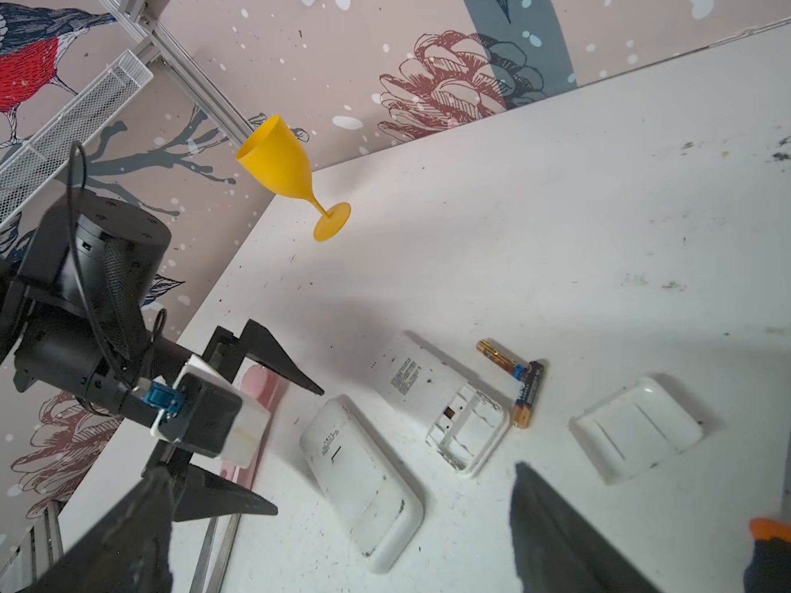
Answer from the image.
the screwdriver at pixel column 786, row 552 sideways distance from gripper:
Right: 18.0 centimeters
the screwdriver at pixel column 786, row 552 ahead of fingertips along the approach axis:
2.7 centimeters
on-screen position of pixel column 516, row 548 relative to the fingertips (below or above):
Below
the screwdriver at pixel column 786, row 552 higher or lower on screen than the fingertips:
Lower
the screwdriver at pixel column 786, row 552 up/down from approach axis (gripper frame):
Down: 8.0 centimeters
